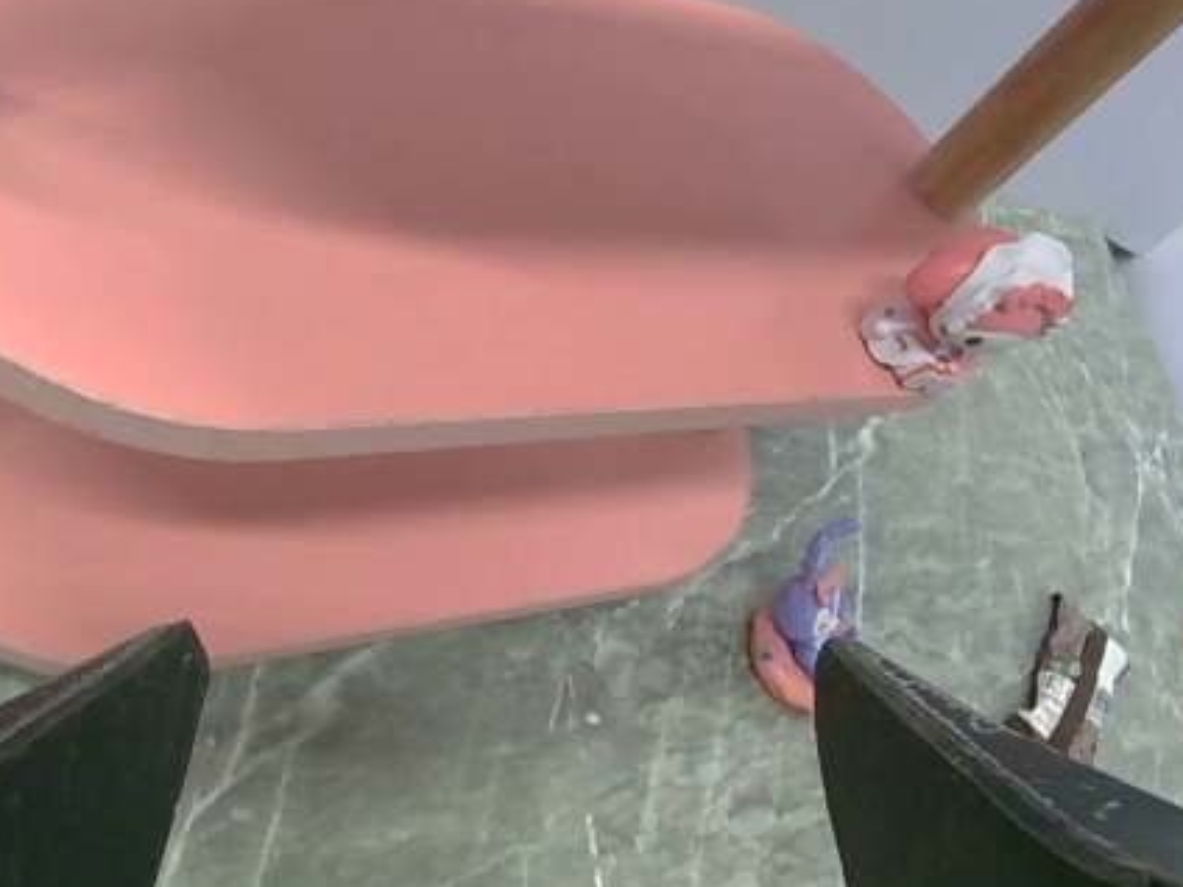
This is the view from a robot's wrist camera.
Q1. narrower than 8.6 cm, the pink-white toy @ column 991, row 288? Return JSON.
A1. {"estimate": true}

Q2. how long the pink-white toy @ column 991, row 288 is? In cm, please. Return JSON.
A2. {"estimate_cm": 6.5}

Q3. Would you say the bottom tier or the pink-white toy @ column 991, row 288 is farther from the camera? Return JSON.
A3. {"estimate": "bottom tier"}

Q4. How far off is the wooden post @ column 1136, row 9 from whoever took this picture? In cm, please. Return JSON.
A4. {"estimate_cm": 35.5}

